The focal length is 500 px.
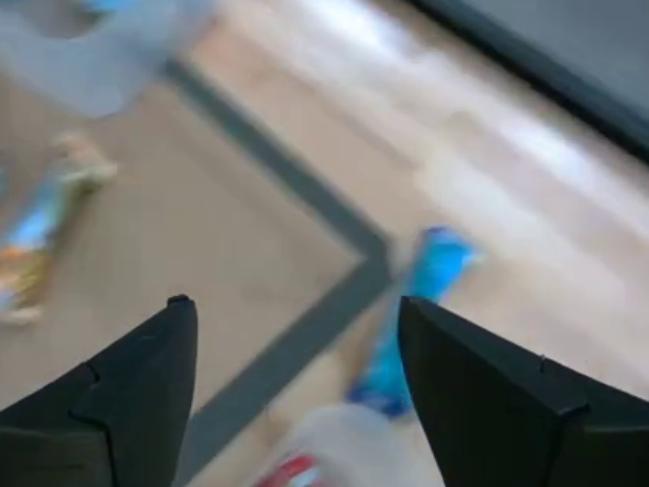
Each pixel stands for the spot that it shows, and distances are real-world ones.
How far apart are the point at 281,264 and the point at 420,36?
0.24 metres

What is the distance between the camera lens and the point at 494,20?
0.44 meters

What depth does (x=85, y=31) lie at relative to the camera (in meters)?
0.39

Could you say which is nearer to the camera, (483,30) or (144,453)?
(144,453)

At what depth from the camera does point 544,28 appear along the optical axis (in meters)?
0.46

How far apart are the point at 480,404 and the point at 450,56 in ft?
1.31

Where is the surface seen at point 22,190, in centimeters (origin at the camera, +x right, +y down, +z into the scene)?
(-21.3, -3.7, 32.9)

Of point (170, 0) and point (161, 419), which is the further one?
point (170, 0)

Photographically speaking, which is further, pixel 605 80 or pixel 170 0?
pixel 605 80

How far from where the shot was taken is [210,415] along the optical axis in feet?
0.92

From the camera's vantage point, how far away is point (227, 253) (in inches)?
12.87

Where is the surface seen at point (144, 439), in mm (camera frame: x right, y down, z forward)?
(-25, 28, 68)

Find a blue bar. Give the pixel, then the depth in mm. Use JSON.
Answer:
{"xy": [435, 268], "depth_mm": 324}

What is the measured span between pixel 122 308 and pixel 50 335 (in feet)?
0.15

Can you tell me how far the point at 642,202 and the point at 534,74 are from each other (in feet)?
0.41

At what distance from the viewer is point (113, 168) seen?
34.5cm

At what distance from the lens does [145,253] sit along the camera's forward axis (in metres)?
0.32

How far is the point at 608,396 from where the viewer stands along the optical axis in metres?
0.07
